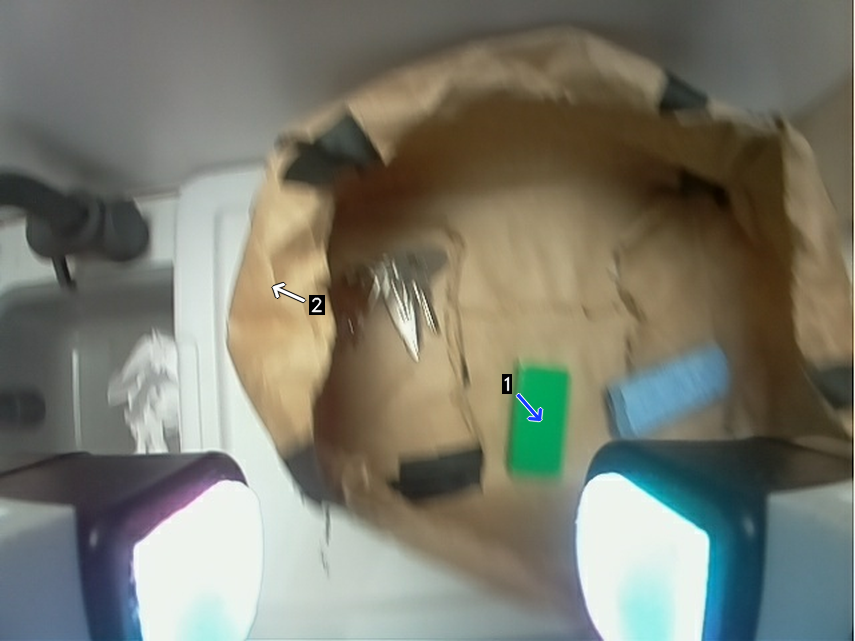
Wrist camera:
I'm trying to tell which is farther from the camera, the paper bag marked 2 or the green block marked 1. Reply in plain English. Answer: The green block.
